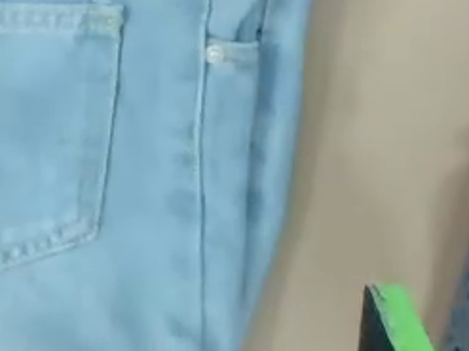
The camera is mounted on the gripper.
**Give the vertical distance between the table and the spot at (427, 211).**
0.000 metres

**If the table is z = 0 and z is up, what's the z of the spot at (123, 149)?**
0.021 metres

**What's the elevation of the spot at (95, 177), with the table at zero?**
0.020 metres

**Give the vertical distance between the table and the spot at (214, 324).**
0.023 metres

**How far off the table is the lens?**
0.301 metres

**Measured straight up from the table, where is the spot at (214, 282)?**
0.024 metres

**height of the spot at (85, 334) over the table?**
0.028 metres

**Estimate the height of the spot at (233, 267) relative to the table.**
0.022 metres

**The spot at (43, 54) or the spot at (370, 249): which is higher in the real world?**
The spot at (43, 54)

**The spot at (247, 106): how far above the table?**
0.024 metres

